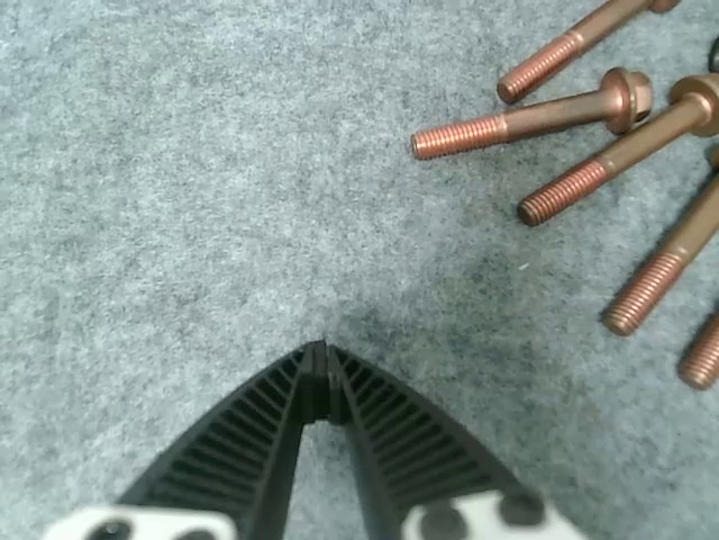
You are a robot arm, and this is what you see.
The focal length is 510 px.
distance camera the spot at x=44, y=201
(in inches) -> 6.6
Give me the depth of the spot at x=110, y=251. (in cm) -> 16.3
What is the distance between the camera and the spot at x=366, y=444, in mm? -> 89
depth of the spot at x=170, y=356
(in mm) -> 154
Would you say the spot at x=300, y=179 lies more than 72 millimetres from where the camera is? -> yes
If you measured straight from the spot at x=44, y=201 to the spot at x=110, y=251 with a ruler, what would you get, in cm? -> 3.0
